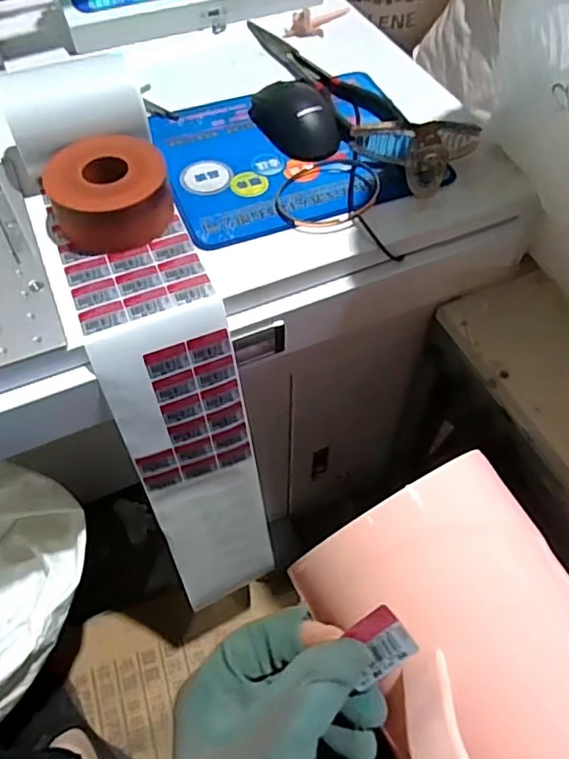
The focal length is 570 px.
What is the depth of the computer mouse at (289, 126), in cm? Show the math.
Edges: (249, 117), (337, 117)
Physical size ≈ 8.6 cm
Size in the image = 337 − 249 = 88 px
Depth = focal length × physical size / size in the image = 570 × 8.6 / 88 = 55.7 cm
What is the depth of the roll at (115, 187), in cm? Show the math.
Edges: (44, 194), (171, 194)
Physical size ≈ 10.7 cm
Size in the image = 171 − 44 = 127 px
Depth = focal length × physical size / size in the image = 570 × 10.7 / 127 = 48.0 cm
